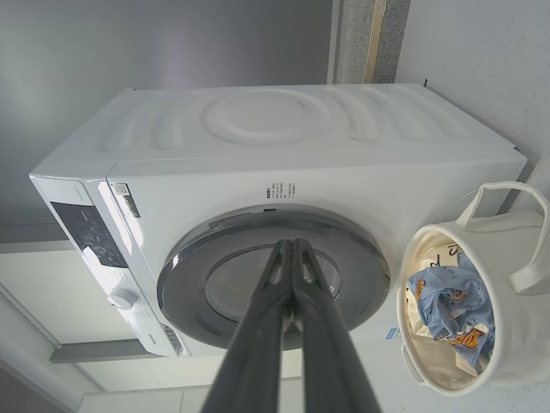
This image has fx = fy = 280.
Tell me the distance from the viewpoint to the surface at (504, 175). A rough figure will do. around 47cm
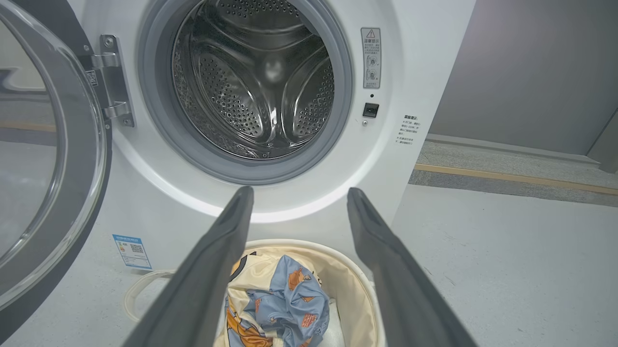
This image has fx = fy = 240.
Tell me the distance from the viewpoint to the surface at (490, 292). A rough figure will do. around 68cm
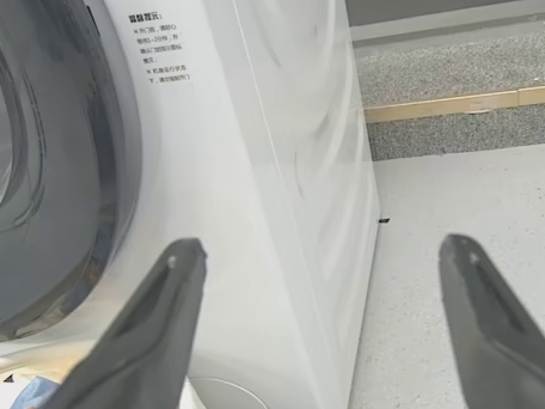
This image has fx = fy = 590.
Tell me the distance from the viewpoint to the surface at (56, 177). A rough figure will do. around 44cm
